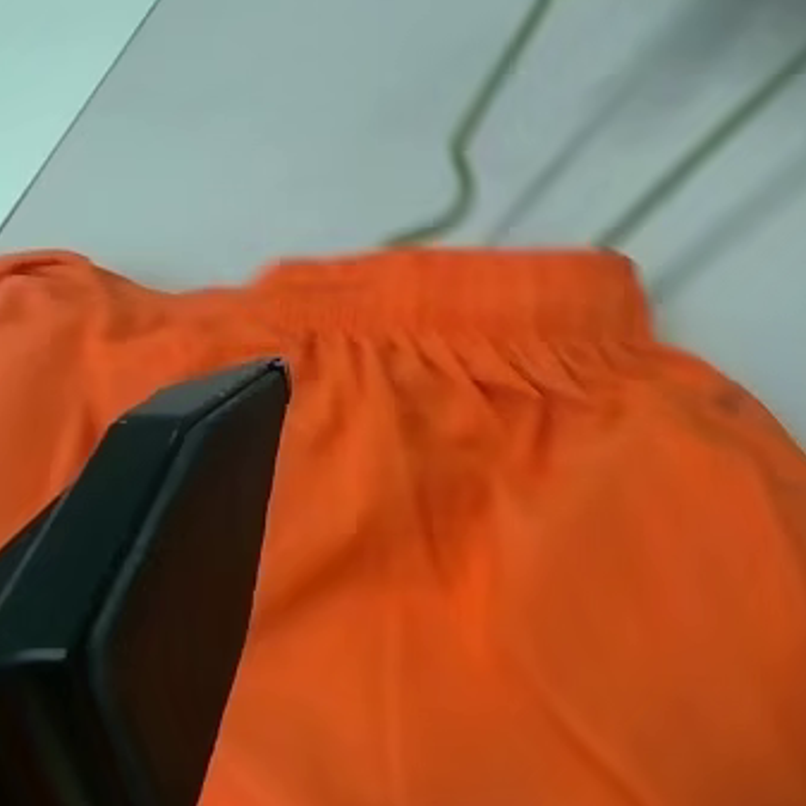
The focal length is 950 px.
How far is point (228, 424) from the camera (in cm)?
8.6
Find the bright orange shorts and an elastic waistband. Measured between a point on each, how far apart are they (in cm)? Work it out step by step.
Bright orange shorts: at (575, 623), depth ≈ 22.4 cm
Elastic waistband: at (431, 292), depth ≈ 30.3 cm
Gap across the image ≈ 9.2 cm
Depth gap = 30.3 - 22.4 = 7.9 cm
Straight-line distance = √(gap across the image² + depth gap²) = √(9.2² + 7.9²) = 12.1 cm
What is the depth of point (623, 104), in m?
0.375
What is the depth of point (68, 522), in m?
0.069
